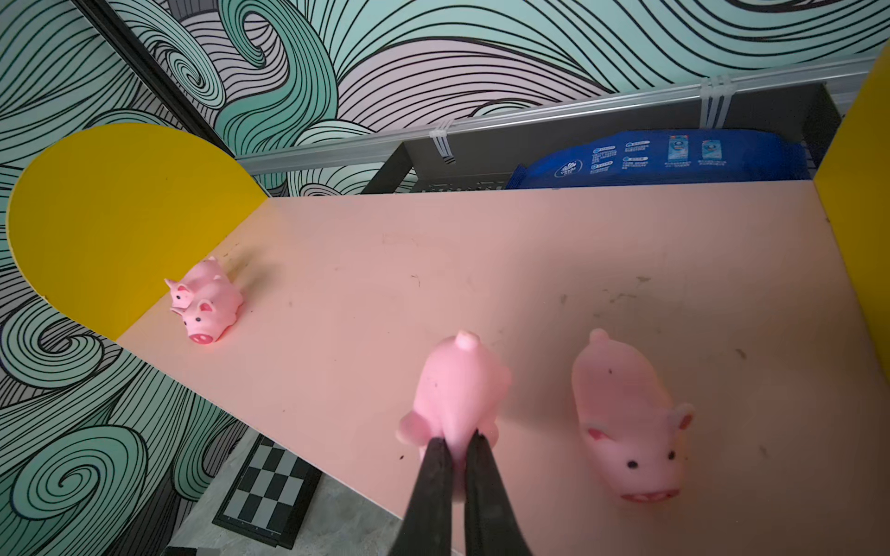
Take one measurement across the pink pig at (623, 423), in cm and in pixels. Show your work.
True span ≈ 3.1 cm
Opposite edges: (590, 455), (663, 386)
Apparent span = √((663 − 590)² + (455 − 386)²) = 100 px
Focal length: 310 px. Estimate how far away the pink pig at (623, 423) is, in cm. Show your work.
Depth = focal length × true span / apparent span = 310 × 3.1 / 100 = 9.6 cm
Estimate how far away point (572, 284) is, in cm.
15.9
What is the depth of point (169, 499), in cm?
61.2
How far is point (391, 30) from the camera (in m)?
0.35
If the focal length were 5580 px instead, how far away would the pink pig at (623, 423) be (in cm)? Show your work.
Depth = focal length × true span / apparent span = 5580 × 3.1 / 100 = 173.0 cm
